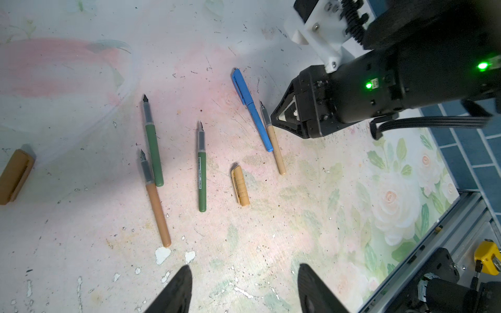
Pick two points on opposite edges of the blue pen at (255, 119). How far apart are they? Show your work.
Physical size ≈ 13.5 cm
Opposite edges: (234, 71), (269, 151)
Size in the image = sqrt((269 - 234)^2 + (151 - 71)^2) = 87 px
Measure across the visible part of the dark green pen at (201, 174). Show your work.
Physical size ≈ 12.1 cm
Opposite edges: (201, 122), (202, 211)
Size in the image = sqrt((202 - 201)^2 + (211 - 122)^2) = 89 px
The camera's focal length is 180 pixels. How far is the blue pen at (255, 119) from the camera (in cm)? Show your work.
Depth = focal length * physical size / size in the image = 180 * 13.5 / 87 = 27.9 cm
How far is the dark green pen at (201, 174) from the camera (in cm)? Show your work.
Depth = focal length * physical size / size in the image = 180 * 12.1 / 89 = 24.5 cm
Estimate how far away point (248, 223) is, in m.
0.264
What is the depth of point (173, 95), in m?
0.258
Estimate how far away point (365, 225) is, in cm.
32.6
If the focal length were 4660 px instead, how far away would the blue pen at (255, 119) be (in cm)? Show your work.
Depth = focal length * physical size / size in the image = 4660 * 13.5 / 87 = 723.1 cm
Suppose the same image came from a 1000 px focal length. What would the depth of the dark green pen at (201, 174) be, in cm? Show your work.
Depth = focal length * physical size / size in the image = 1000 * 12.1 / 89 = 136.0 cm
